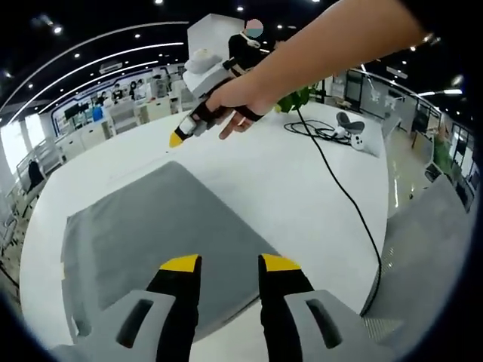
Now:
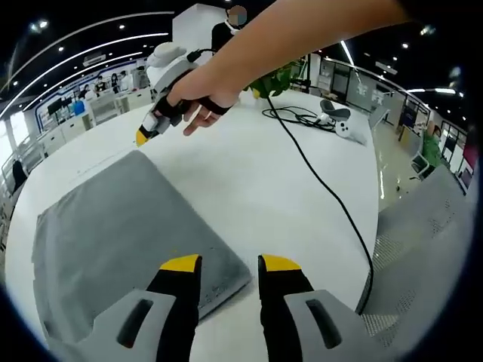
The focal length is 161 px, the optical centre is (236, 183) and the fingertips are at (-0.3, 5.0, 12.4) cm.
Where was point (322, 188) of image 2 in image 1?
[342, 195]
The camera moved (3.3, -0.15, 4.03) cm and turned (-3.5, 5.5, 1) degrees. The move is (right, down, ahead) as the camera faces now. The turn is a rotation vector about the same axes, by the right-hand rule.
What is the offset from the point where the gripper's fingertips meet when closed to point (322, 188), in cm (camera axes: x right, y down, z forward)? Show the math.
In image 1: (342, 195)
Lens distortion: too large to triangulate
Depth by eye ≈ 25.8 cm
Right of the camera ≈ 15.4 cm
Down from the camera ≈ 0.9 cm
From the fingertips = (right, down, depth) − fingertips = (15.4, 0.9, 25.8) − (-0.3, 5.0, 12.4) = (15.7, -4.1, 13.4) cm
Between the fingers? no
